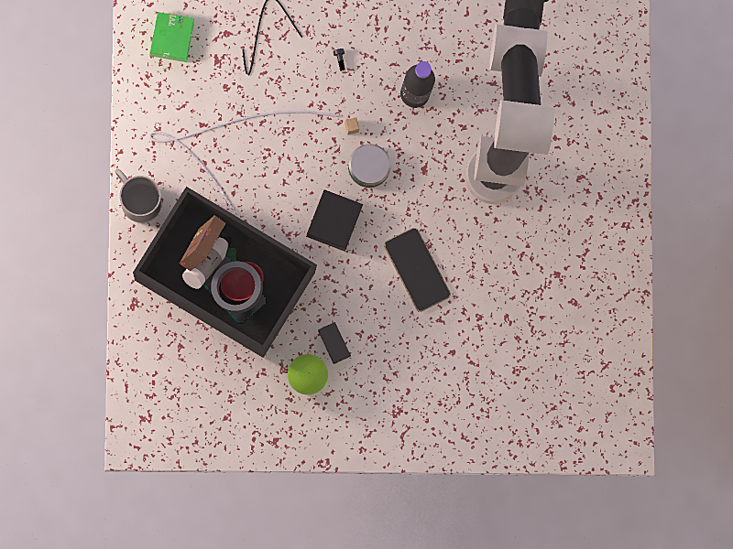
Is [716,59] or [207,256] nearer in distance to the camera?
[207,256]

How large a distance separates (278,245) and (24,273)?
976mm

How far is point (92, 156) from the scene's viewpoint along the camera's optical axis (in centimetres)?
600.5

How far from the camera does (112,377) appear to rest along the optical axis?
5256mm

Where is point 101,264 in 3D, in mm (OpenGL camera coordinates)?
(-599, 22, -5972)

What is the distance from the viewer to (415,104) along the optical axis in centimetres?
533.6

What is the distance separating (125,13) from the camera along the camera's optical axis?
5.361 meters

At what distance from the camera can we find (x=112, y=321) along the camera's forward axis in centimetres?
527.2

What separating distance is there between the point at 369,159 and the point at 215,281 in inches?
16.06

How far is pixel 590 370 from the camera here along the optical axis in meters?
5.310

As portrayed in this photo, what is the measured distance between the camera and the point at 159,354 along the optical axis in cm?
526.8

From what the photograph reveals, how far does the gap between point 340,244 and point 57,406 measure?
976mm

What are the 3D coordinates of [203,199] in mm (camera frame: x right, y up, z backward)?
(-319, 147, -5195)

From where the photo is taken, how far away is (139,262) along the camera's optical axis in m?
5.171

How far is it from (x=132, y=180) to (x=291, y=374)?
0.499 metres

